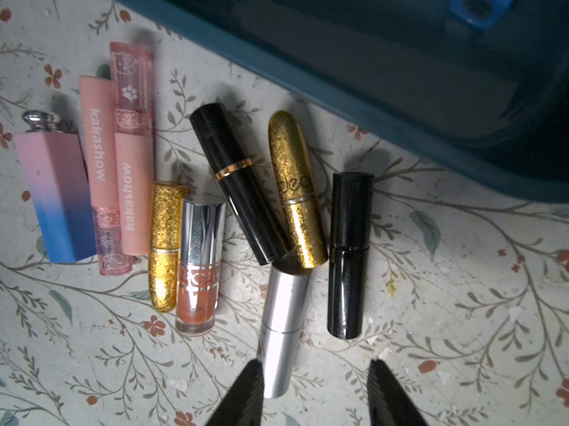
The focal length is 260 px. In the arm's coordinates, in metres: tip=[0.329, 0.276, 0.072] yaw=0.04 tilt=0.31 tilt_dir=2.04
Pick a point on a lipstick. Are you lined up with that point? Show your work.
Lipstick: at (228, 160)
Spot straight below the gripper: (331, 314)
Gap right in the picture ≈ -0.051 m
Gap up in the picture ≈ 0.074 m
Picture right, in the arm's axes = (cos(yaw), sin(yaw)) = (cos(0.04), sin(0.04)) = (0.999, 0.040)
Picture up, in the arm's axes = (-sin(yaw), cos(yaw)) = (-0.040, 0.999)
Move = gap right × picture right + gap up × picture up = -0.051 × (0.999, 0.040) + 0.074 × (-0.040, 0.999) = (-0.054, 0.072) m
Target = tip + move = (0.329, 0.276) + (-0.054, 0.072) = (0.275, 0.348) m
Distance to move = √((-0.054)² + 0.072²) = 0.090 m
Lined up (within 0.02 m)? 0.090 ≥ 0.02, so no
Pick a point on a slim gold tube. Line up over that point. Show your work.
Slim gold tube: at (293, 171)
Spot straight below the gripper: (331, 314)
Gap right in the picture ≈ -0.019 m
Gap up in the picture ≈ 0.069 m
Picture right, in the arm's axes = (cos(yaw), sin(yaw)) = (cos(0.04), sin(0.04)) = (0.999, 0.040)
Picture up, in the arm's axes = (-sin(yaw), cos(yaw)) = (-0.040, 0.999)
Move = gap right × picture right + gap up × picture up = -0.019 × (0.999, 0.040) + 0.069 × (-0.040, 0.999) = (-0.022, 0.068) m
Target = tip + move = (0.329, 0.276) + (-0.022, 0.068) = (0.307, 0.344) m
Distance to move = √((-0.022)² + 0.068²) = 0.071 m
Lined up to begin with (within 0.02 m)? 0.071 ≥ 0.02, so no
